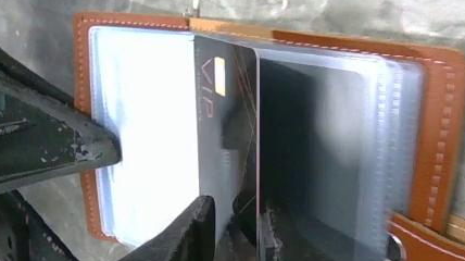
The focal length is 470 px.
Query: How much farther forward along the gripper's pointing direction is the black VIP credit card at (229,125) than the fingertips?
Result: 1.4 centimeters
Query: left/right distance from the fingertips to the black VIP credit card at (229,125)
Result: left: 0.2 centimeters
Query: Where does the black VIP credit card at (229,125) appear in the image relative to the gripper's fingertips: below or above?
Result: above
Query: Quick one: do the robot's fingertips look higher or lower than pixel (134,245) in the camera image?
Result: higher
